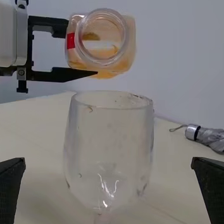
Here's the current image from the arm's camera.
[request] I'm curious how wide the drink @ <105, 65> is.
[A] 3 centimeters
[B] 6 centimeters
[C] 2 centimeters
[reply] [B]
